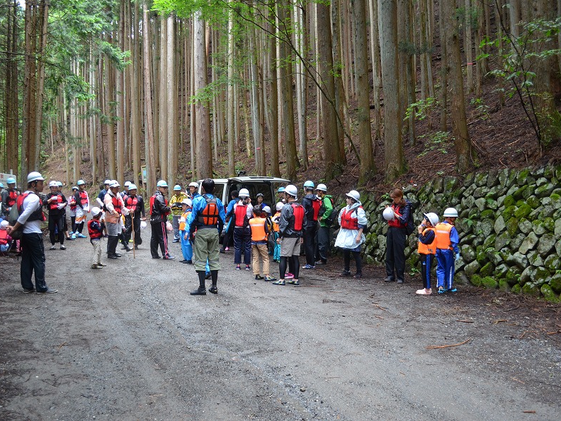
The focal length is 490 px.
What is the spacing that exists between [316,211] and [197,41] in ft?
33.9

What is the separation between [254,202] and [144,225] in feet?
11.2

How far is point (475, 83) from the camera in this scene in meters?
20.3

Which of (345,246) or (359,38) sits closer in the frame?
(345,246)

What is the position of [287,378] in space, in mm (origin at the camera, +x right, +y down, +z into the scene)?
(75, 1726, 5009)

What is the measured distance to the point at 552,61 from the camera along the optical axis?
11.4 metres

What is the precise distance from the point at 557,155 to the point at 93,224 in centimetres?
992

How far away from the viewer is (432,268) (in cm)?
1119

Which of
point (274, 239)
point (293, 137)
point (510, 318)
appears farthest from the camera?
point (293, 137)

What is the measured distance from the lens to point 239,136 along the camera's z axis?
36888 millimetres

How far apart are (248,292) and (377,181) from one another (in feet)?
21.4

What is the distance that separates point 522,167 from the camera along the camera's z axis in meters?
9.90

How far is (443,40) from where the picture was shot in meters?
15.8

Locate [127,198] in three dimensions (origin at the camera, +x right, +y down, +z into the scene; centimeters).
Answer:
(-456, -35, 1430)

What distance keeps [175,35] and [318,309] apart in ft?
82.8

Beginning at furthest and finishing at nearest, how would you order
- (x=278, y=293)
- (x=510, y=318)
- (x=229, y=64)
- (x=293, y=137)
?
1. (x=229, y=64)
2. (x=293, y=137)
3. (x=278, y=293)
4. (x=510, y=318)

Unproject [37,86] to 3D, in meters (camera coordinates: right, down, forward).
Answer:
(-9.60, -4.92, 18.92)

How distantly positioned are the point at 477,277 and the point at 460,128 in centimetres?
356

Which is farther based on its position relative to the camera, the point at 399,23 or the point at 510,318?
the point at 399,23

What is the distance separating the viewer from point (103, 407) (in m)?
4.25

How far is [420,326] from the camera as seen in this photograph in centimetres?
716

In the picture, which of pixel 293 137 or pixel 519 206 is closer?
pixel 519 206

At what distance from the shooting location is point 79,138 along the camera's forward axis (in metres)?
35.0
